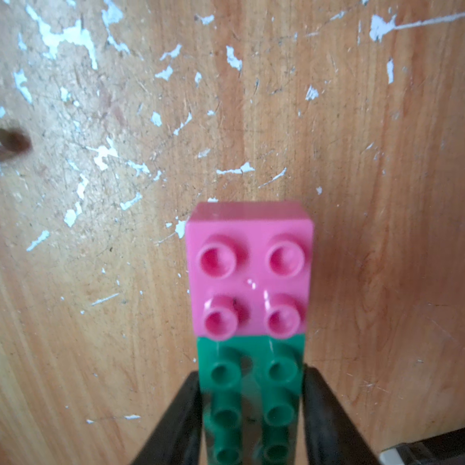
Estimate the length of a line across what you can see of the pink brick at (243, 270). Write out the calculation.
Physical size ≈ 3.2 cm
Opposite edges: (188, 271), (310, 270)
Size in pixels = √((310 - 188)² + (271 - 270)²) = 122 px
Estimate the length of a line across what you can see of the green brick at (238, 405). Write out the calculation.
Physical size ≈ 3.0 cm
Opposite edges: (203, 405), (298, 405)
Size in pixels = 298 - 203 = 95 px
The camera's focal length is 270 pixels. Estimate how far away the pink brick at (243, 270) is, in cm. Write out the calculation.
Distance = focal length · physical size / size in pixels = 270 · 3.2 / 122 = 7.1 cm
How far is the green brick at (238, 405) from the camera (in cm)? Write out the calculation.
Distance = focal length · physical size / size in pixels = 270 · 3.0 / 95 = 8.5 cm
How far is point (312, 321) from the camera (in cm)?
19.6
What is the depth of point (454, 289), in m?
0.195
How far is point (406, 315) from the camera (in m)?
0.200
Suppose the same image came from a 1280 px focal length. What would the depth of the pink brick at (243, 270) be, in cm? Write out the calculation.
Distance = focal length · physical size / size in pixels = 1280 · 3.2 / 122 = 33.6 cm
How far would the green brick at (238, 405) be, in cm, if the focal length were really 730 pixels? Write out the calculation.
Distance = focal length · physical size / size in pixels = 730 · 3.0 / 95 = 23.1 cm
